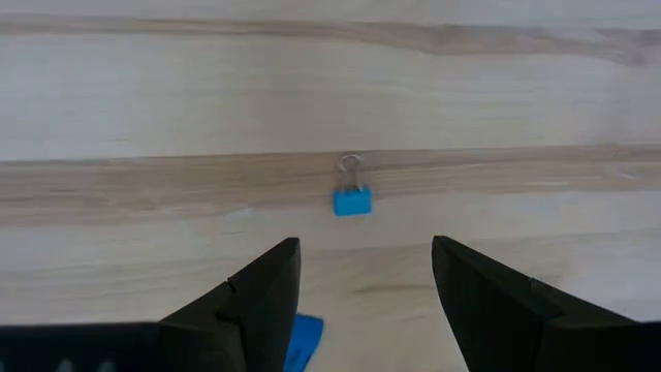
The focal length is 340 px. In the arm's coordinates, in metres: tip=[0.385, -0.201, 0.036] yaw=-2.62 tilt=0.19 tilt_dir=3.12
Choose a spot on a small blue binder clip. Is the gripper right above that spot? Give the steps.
Small blue binder clip: pixel (352, 199)
Going straight down, the gripper lands at: (344, 200)
Error right in the picture ~ 0.004 m
Error up in the picture ~ 0.000 m
Picture right, in the arm's axes = (cos(yaw), sin(yaw)) = (cos(-2.62), sin(-2.62)) = (-0.867, -0.498)
Picture up, in the arm's axes = (-sin(yaw), cos(yaw)) = (0.498, -0.867)
Move = error right * picture right + error up * picture up = 0.004 * (-0.867, -0.498) + 0.000 * (0.498, -0.867) = (-0.003, -0.002) m
New position = tip + move = (0.385, -0.201) + (-0.003, -0.002) = (0.382, -0.203) m
Distance to move = sqrt((-0.003)**2 + (-0.002)**2) = 0.004 m
Lined up (within 0.02 m)? 0.004 < 0.02, so yes
